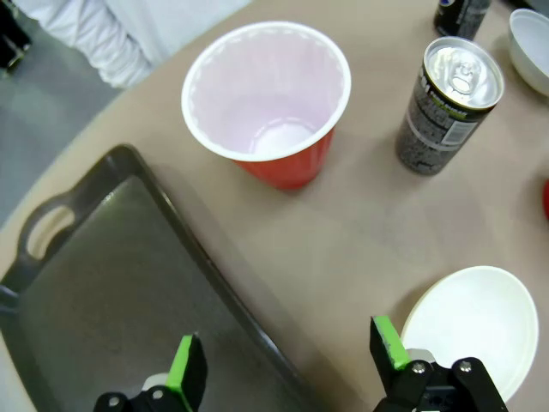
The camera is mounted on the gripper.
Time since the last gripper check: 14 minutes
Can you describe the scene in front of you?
I'm looking down at a beige table with a dark tray, a cup, drink cans and white bowls on it. My gripper's black fingers with green tips show at the bottom, and someone in white sleeves is at the upper left.
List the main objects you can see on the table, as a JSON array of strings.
["dark tray with a handle", "red cup with a white inside", "dark drink can", "another dark can, partly in view", "white bowl near the gripper", "white bowl at the upper right edge"]
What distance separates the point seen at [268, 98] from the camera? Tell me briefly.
23.5 centimeters from the camera.
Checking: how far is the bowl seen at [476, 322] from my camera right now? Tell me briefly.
The bowl seen at [476, 322] sits about 17.7 centimeters away.
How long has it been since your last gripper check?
It has been 14 minutes since my last gripper check.
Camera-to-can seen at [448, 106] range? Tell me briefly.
The camera is 14.3 centimeters from the can seen at [448, 106].
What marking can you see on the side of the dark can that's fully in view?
It has a pale barcode label printed on its side.
